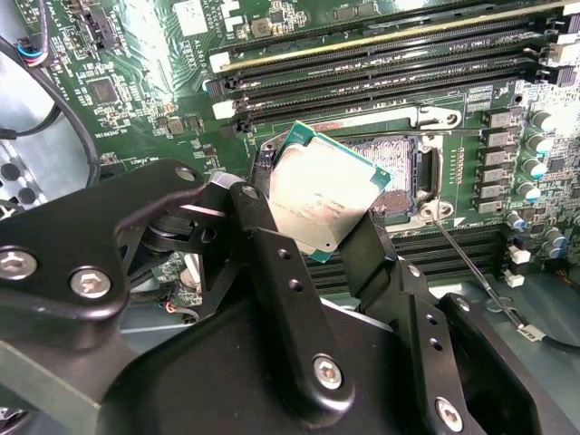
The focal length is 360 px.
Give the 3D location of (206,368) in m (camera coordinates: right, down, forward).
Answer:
(-0.014, 0.026, 0.062)

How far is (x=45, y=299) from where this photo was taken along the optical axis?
0.188 ft

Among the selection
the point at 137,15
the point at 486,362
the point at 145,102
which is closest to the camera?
the point at 486,362

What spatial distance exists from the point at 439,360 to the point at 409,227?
0.141m

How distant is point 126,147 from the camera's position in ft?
0.624

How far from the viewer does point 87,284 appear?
0.207ft

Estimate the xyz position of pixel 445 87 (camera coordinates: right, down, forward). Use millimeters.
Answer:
(74, -60, 169)

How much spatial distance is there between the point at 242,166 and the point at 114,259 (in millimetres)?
131

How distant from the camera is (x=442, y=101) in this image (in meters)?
0.175

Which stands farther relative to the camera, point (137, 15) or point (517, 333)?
point (517, 333)

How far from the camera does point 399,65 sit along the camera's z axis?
0.164m

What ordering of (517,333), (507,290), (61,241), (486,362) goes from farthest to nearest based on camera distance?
(507,290) → (517,333) → (486,362) → (61,241)

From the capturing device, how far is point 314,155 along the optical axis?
13.7 centimetres

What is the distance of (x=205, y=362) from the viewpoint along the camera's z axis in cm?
6.2

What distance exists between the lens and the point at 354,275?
5.58 inches

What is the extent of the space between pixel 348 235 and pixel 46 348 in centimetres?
12.0

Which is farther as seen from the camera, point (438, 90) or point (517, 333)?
point (517, 333)

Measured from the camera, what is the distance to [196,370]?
0.198 ft

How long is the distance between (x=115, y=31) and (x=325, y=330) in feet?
0.527

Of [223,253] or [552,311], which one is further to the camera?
[552,311]

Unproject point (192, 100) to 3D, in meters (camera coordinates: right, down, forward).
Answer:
(-0.047, -0.056, 0.176)

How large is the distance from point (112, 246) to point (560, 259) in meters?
0.265

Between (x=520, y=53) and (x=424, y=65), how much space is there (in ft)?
0.139
